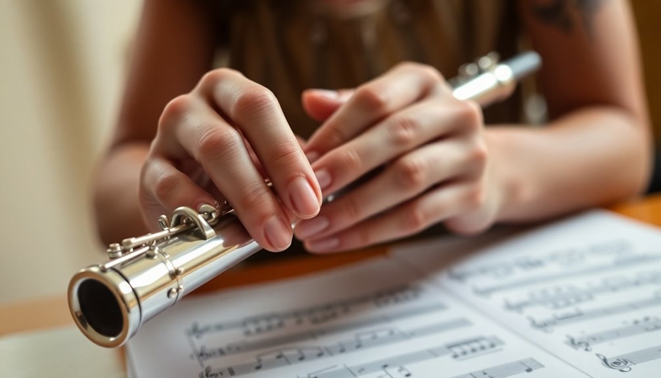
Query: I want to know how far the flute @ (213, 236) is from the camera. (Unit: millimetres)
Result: 621
